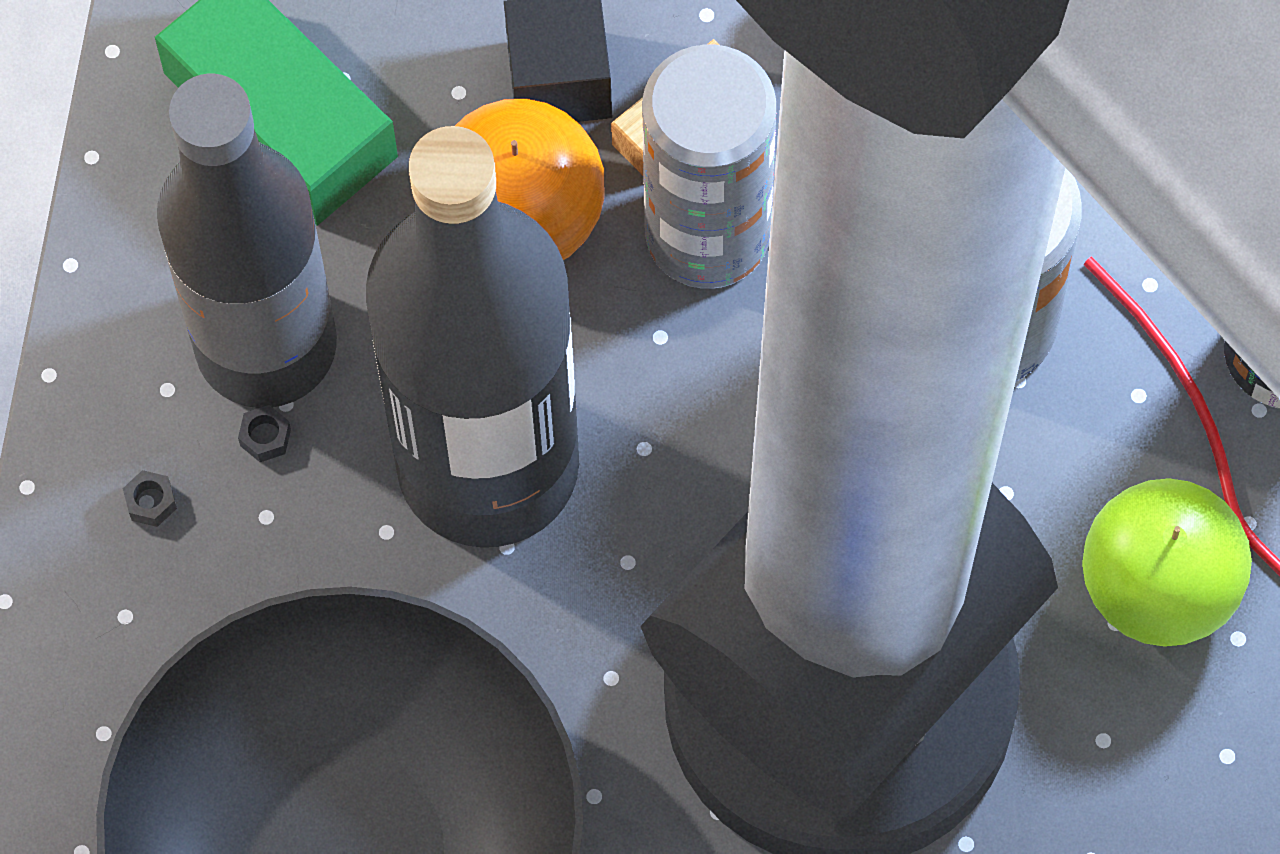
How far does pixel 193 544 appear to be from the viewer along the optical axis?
1815mm

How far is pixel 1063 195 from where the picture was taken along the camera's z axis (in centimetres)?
173.4

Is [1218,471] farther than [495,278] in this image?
Yes

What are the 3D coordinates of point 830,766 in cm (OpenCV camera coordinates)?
(7.0, 12.5, 162.7)

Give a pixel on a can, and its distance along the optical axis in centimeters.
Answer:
(708, 165), 173.1 centimeters

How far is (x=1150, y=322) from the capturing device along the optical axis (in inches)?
72.47

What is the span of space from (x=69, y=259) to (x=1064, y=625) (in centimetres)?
44.5

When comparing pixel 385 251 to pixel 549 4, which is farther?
pixel 549 4

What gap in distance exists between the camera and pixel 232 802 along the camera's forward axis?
177.1 cm

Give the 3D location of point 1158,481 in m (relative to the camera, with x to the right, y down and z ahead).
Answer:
(0.208, 0.022, 1.770)

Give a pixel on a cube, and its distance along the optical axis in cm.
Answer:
(560,55), 184.7 cm

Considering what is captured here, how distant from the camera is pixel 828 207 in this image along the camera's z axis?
1.232 m

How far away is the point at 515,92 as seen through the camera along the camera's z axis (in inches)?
72.67

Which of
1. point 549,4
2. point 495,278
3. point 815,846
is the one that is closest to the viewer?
point 495,278

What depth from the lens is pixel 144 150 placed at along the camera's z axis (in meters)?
1.878

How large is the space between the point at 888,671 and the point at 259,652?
28.5 cm

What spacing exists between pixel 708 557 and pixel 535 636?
0.532 feet

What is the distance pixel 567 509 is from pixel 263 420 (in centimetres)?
13.2

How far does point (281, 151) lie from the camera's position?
1.834 m
